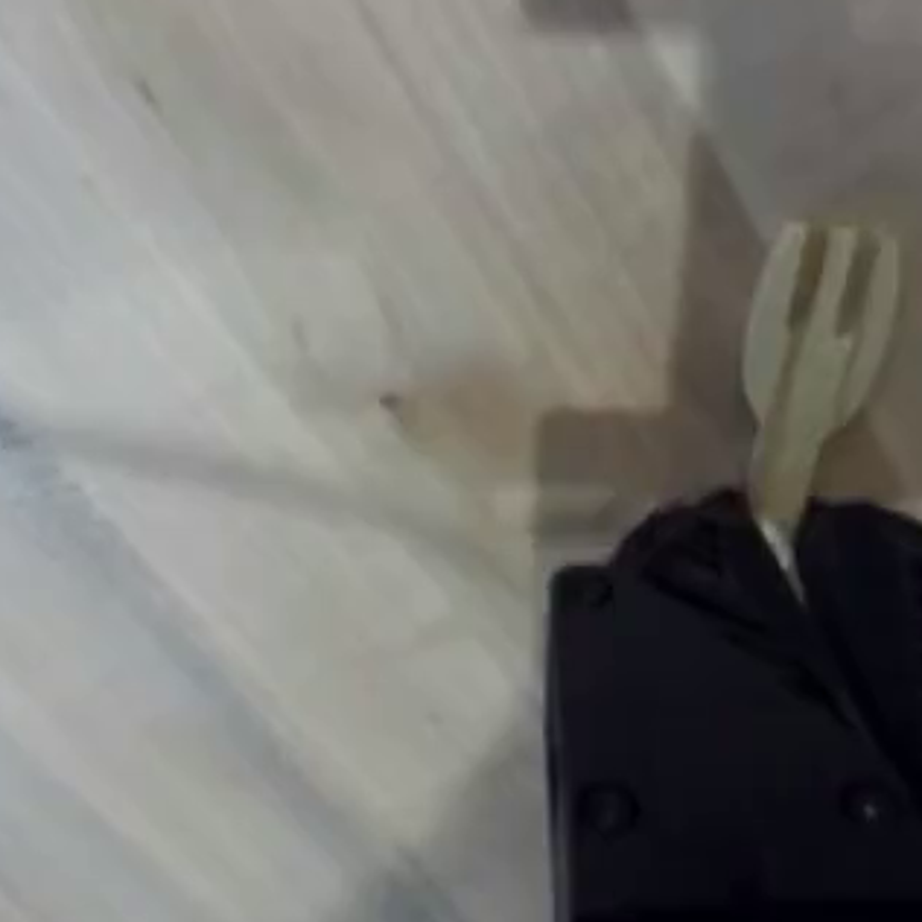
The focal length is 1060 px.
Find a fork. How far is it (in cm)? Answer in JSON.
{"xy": [815, 351], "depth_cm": 19.8}
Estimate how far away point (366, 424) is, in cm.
20.3
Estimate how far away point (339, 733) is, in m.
0.233
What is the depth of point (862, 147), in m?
0.181
